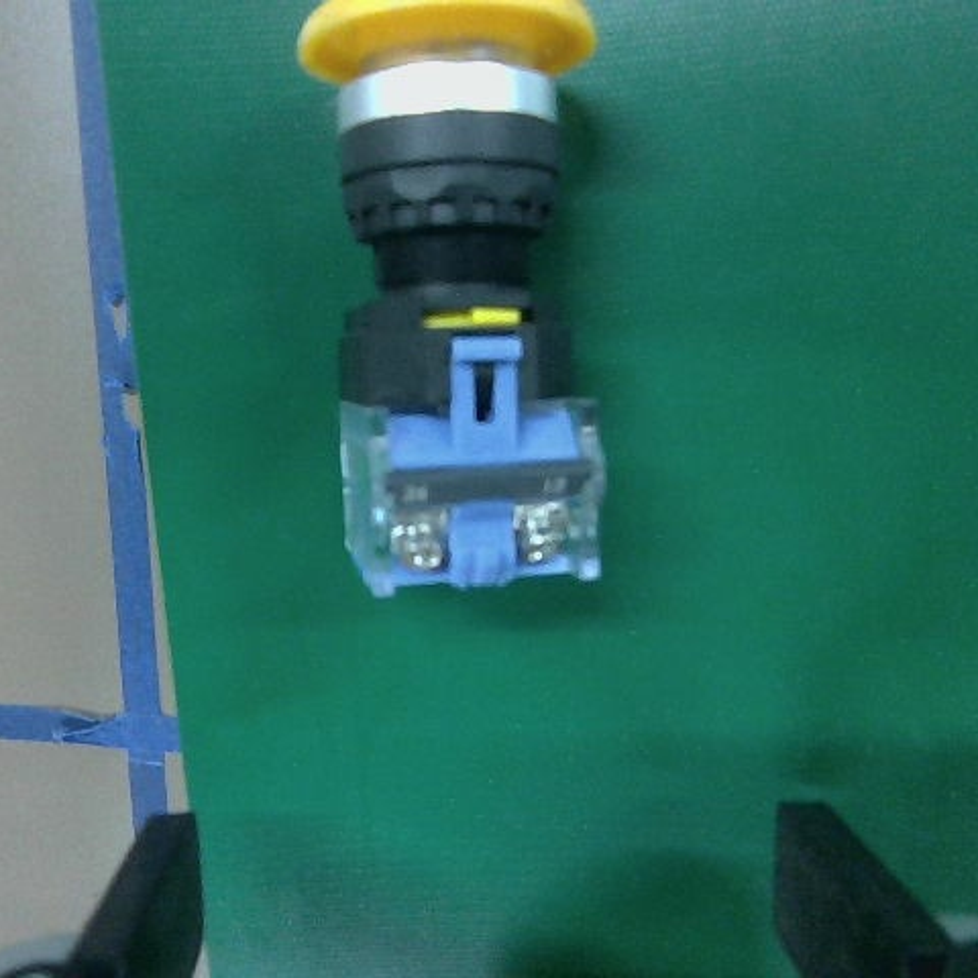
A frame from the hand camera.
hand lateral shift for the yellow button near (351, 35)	left 2.0 cm
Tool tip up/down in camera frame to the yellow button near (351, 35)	up
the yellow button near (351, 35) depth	12.0 cm
